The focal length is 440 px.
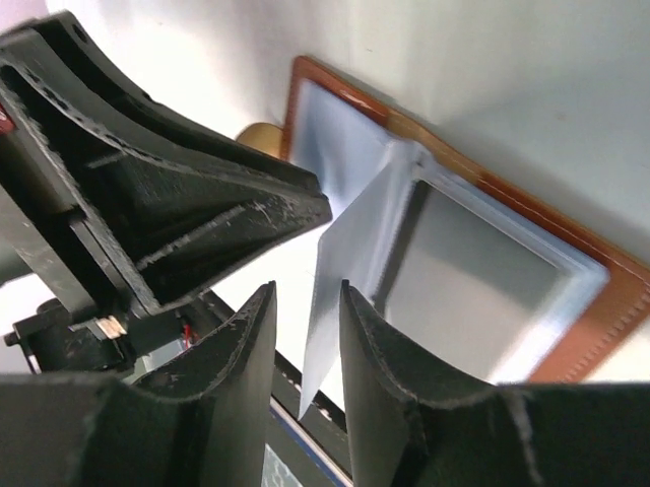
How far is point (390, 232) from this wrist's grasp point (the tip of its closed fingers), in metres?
0.045

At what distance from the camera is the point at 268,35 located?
202 millimetres

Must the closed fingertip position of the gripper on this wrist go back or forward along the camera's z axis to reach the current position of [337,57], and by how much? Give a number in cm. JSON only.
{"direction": "forward", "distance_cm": 2.5}

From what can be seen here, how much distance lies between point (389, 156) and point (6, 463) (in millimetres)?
147

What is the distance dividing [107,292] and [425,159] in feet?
0.405

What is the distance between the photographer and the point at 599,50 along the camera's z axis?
0.107m

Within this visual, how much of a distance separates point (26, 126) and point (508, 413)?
14.0 cm

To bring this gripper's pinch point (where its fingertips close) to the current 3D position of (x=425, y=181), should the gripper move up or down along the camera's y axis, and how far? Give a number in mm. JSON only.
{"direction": "up", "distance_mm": 39}

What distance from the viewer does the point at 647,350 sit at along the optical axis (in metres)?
0.123

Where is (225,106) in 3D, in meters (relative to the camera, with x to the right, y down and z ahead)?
(-0.058, -0.081, 0.255)

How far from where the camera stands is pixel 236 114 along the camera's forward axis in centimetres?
25.0

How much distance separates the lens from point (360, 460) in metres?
0.088

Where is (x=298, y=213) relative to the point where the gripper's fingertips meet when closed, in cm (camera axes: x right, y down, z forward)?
(-0.5, -2.9, 2.9)

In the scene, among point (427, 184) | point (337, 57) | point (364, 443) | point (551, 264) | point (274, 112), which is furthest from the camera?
point (274, 112)

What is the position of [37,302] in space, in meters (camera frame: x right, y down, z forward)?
(-0.446, 0.092, 0.659)

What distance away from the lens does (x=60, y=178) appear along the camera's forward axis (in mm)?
130

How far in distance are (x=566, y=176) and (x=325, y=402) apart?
0.222m

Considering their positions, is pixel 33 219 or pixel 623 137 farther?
pixel 33 219

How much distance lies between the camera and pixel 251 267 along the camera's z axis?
12.23 inches

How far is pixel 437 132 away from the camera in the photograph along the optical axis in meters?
0.151

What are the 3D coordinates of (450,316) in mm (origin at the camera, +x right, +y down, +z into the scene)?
(47, 27, 166)

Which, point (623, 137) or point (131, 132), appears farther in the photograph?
point (131, 132)

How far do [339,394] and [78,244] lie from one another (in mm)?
181

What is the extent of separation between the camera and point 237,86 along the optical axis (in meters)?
0.239

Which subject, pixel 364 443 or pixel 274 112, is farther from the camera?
pixel 274 112

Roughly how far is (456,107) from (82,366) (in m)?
0.374

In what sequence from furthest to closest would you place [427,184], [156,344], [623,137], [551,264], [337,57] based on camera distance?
[156,344]
[337,57]
[427,184]
[551,264]
[623,137]
